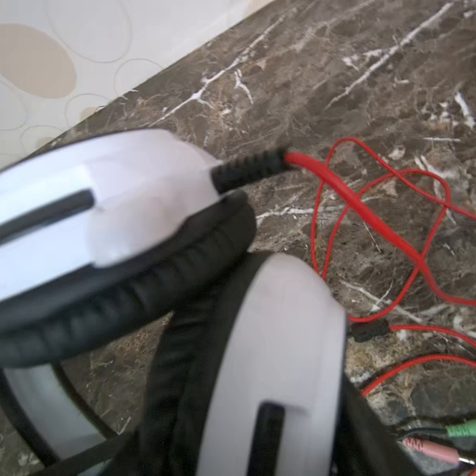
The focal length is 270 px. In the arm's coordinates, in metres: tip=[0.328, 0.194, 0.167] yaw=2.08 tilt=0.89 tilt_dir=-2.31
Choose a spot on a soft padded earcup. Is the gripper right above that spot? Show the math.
Soft padded earcup: pixel (161, 452)
Where the gripper would land: (257, 387)
Offset right in the image ≈ -0.009 m
Offset up in the image ≈ -0.008 m
Image right, in the arm's axes = (cos(yaw), sin(yaw)) = (cos(2.08), sin(2.08)) = (-0.487, 0.873)
Image up, in the arm's axes = (-sin(yaw), cos(yaw)) = (-0.873, -0.487)
Move = offset right * image right + offset up * image up = -0.009 * (-0.487, 0.873) + (-0.008) * (-0.873, -0.487) = (0.011, -0.004) m
New position = tip + move = (0.328, 0.194) + (0.011, -0.004) = (0.339, 0.190) m
Distance to move = sqrt(0.011^2 + (-0.004)^2) = 0.012 m
Lined up (within 0.02 m)? 0.012 < 0.02, so yes
